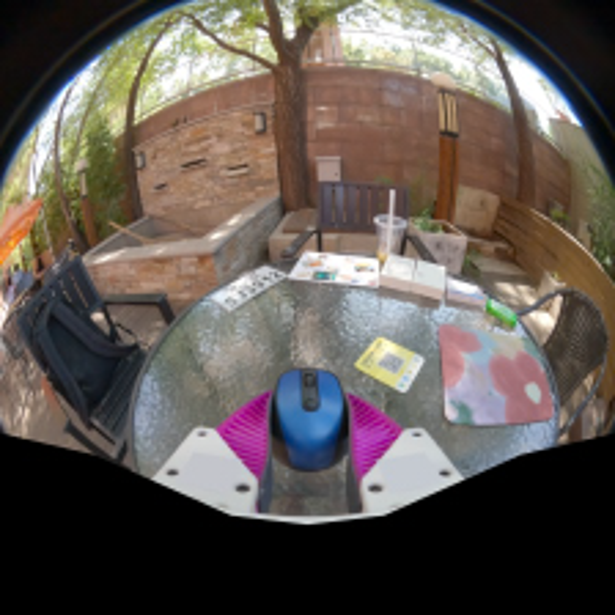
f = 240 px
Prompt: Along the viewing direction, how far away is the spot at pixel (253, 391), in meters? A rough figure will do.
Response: 0.32 m

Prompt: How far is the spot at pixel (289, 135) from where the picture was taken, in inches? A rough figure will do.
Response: 94 in

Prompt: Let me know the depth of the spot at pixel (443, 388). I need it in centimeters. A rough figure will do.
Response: 29 cm

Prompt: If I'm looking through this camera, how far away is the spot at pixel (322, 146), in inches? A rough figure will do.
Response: 106 in

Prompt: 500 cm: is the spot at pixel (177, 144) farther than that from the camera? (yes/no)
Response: no

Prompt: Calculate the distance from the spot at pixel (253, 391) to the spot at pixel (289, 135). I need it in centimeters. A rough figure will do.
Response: 303 cm

